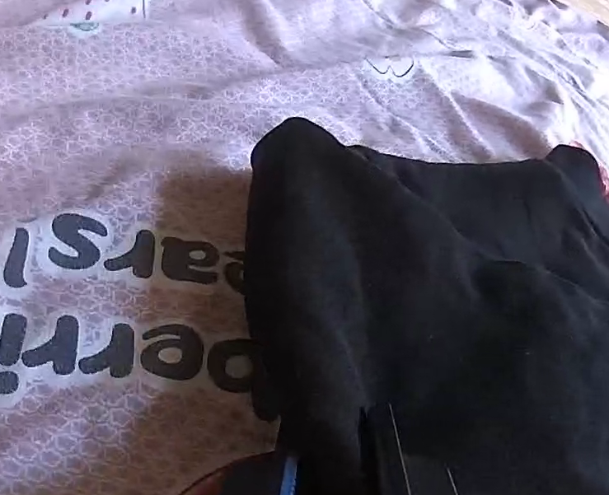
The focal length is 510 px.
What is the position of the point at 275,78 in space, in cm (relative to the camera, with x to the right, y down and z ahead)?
(-1.3, -7.3, 21.1)

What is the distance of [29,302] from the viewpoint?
0.395ft

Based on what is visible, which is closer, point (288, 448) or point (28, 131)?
point (288, 448)

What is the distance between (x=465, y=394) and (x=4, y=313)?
0.419 feet

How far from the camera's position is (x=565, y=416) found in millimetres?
134

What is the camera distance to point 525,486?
11.8 centimetres

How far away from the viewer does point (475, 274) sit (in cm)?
15.7

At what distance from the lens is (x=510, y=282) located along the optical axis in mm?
159

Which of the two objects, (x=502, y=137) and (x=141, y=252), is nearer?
(x=141, y=252)

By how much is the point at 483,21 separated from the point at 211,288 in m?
0.348

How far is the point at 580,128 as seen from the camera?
310 mm

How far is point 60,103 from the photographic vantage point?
164mm

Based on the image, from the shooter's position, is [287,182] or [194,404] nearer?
[194,404]

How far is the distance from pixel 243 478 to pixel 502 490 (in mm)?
73

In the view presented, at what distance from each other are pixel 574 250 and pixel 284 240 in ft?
0.432

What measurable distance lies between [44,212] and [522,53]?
1.203 feet

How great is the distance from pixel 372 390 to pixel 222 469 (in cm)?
4.2

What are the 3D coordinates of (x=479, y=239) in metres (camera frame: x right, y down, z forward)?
(0.063, -0.004, 0.178)

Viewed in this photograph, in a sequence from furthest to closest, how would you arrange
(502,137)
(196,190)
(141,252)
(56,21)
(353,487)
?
(502,137), (56,21), (196,190), (141,252), (353,487)

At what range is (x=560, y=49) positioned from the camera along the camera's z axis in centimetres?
41.8

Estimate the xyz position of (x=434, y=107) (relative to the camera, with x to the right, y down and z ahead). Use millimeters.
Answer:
(63, -70, 238)

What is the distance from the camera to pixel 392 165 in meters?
0.187

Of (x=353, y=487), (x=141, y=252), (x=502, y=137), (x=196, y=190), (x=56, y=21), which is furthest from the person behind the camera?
(x=502, y=137)
